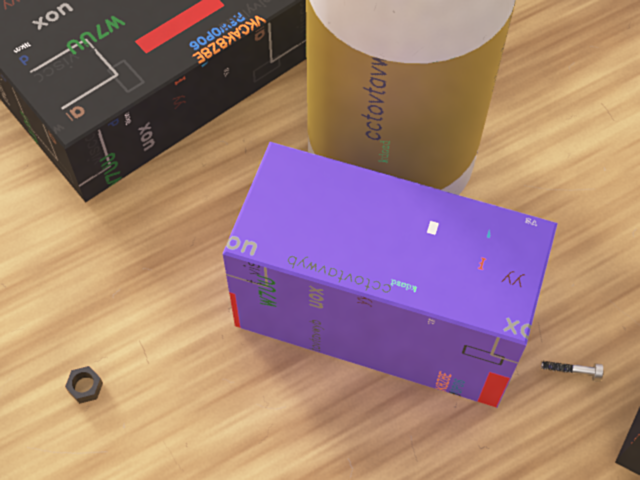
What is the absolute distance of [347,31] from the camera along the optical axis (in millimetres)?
277

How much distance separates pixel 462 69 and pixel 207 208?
0.11 metres

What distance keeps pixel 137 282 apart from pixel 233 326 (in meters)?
0.04

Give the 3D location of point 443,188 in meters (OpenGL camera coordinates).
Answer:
(0.041, 0.017, -0.344)

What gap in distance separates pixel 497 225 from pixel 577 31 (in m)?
0.13

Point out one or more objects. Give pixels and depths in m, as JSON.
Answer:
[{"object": "box", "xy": [386, 273], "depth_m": 0.288}]

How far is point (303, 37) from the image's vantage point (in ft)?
1.23

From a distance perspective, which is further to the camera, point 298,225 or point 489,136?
point 489,136

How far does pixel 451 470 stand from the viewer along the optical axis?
1.032 feet

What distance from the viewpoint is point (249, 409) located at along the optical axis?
323mm

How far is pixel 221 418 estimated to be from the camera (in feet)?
1.06

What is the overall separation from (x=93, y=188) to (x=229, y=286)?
7.4 centimetres

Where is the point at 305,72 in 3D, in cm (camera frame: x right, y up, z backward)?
(-0.5, 6.2, -38.4)

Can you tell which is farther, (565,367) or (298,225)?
(565,367)

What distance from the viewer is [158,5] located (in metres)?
0.35

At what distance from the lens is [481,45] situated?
0.922 feet

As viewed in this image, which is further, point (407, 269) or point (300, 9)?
point (300, 9)

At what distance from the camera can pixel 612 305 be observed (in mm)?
341
